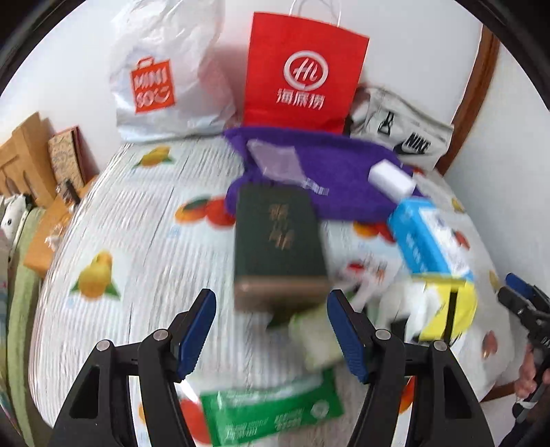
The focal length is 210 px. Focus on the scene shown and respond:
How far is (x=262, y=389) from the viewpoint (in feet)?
0.503

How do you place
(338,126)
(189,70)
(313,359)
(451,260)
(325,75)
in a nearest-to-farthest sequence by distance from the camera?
(313,359)
(451,260)
(189,70)
(325,75)
(338,126)

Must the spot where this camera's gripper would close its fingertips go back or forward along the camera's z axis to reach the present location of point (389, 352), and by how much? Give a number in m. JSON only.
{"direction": "back", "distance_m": 0.070}

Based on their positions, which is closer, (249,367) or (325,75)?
(249,367)

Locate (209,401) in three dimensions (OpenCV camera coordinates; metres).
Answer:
(-0.054, 0.141, 0.137)

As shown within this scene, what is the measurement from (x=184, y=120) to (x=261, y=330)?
361 millimetres

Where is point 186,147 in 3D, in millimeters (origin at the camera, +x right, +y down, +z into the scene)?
(-160, -172, 348)

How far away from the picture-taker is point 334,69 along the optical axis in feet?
0.984

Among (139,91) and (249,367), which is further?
(139,91)

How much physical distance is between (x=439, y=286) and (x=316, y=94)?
0.397 m

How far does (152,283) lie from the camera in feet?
0.643

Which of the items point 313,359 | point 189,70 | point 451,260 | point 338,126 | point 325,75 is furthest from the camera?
point 338,126

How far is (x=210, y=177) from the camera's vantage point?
30.5 cm

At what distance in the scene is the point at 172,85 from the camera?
24.6cm

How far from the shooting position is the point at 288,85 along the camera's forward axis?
0.335 m

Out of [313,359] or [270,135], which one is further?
[270,135]

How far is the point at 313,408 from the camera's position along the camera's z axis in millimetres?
146

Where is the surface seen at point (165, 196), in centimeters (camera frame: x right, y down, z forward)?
(-15.2, -6.0, 27.1)

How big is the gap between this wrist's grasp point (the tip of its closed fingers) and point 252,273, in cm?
3.2

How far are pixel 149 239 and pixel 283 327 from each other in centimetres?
18.5

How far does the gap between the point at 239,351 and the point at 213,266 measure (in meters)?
0.094

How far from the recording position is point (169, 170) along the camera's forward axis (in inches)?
12.00

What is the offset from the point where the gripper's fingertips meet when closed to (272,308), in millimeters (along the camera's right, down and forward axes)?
(1, 28, 52)

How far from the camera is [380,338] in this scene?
0.069m

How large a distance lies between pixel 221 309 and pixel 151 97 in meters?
0.350

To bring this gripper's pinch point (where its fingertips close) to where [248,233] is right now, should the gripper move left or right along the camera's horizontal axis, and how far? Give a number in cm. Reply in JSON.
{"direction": "left", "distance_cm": 2.0}
